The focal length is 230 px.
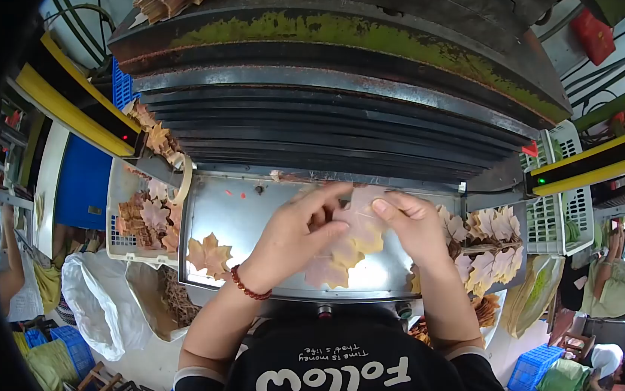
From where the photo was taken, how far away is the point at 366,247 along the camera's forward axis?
28.6cm

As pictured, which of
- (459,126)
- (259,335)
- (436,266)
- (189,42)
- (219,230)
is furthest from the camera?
(259,335)

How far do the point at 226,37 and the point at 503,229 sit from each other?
20.50 inches

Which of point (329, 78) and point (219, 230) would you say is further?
point (219, 230)

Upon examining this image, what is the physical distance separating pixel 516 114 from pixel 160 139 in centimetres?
73.2

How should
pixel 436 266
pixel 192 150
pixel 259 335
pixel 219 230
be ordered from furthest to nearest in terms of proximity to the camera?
1. pixel 259 335
2. pixel 219 230
3. pixel 192 150
4. pixel 436 266

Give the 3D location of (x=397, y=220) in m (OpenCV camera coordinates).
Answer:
(0.099, 0.029, 0.254)

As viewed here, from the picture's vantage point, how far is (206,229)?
37.1cm

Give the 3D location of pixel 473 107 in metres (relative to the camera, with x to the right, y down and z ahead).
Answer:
(0.156, -0.088, 0.174)

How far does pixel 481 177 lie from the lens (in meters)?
0.41

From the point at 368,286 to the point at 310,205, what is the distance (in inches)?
8.68

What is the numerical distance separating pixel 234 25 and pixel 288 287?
1.169 ft

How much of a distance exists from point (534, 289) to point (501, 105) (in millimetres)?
930

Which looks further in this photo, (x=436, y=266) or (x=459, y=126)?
(x=436, y=266)

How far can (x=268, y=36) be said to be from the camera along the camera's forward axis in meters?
0.14

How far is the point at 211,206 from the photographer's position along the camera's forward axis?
0.38 m

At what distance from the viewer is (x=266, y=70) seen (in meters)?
0.17

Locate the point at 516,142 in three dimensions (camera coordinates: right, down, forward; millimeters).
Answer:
(253, -68, 199)

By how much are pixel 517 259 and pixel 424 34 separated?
1.634 feet

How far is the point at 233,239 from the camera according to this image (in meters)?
0.37

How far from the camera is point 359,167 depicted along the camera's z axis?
343mm

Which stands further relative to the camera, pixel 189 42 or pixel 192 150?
pixel 192 150

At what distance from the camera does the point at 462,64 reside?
130mm
